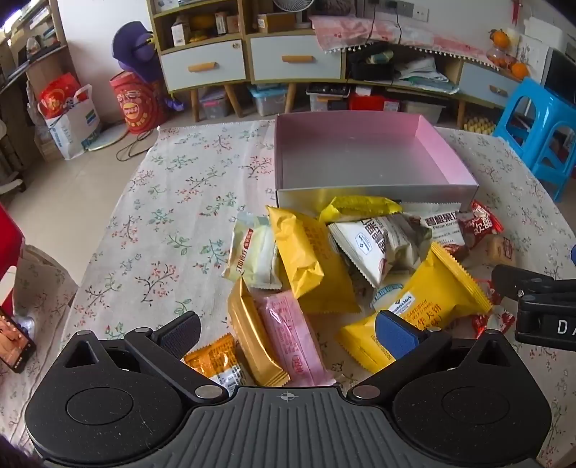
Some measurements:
> Which direction, right or left, would a camera pan that heads away from the pink-lined box near (392, 155)?
Left.
> If you swept your gaze across the photo from one side edge to the other, which edge, right or left, should you start from to reach the pink-lined box near (392, 155) as early as possible?
Right.
